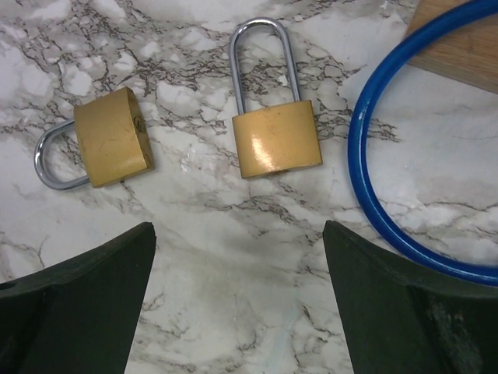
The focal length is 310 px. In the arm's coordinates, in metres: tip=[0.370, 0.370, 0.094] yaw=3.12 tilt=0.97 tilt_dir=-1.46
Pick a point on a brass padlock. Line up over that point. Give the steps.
Brass padlock: pixel (275, 136)
Spot straight below the gripper: (263, 224)
Offset right in the picture ≈ 0.013 m
Offset up in the picture ≈ 0.059 m
Picture right, in the arm's axes = (cos(yaw), sin(yaw)) = (cos(3.12), sin(3.12)) = (-1.000, 0.022)
Picture up, in the arm's axes = (-sin(yaw), cos(yaw)) = (-0.022, -1.000)
Move = offset right * picture right + offset up * picture up = 0.013 * (-1.000, 0.022) + 0.059 * (-0.022, -1.000) = (-0.014, -0.059) m
New position = tip + move = (0.370, 0.370) + (-0.014, -0.059) = (0.356, 0.311) m
Distance to move = sqrt((-0.014)^2 + (-0.059)^2) = 0.061 m
Lined up to begin with (within 0.02 m)? 0.061 >= 0.02, so no
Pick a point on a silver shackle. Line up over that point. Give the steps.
Silver shackle: pixel (261, 21)
Spot straight below the gripper: (263, 224)
Offset right in the picture ≈ 0.004 m
Offset up in the picture ≈ 0.145 m
Picture right, in the arm's axes = (cos(yaw), sin(yaw)) = (cos(3.12), sin(3.12)) = (-1.000, 0.022)
Picture up, in the arm's axes = (-sin(yaw), cos(yaw)) = (-0.022, -1.000)
Move = offset right * picture right + offset up * picture up = 0.004 * (-1.000, 0.022) + 0.145 * (-0.022, -1.000) = (-0.007, -0.145) m
New position = tip + move = (0.370, 0.370) + (-0.007, -0.145) = (0.363, 0.225) m
Distance to move = sqrt((-0.007)^2 + (-0.145)^2) = 0.145 m
Lined up to begin with (within 0.02 m)? 0.145 >= 0.02, so no
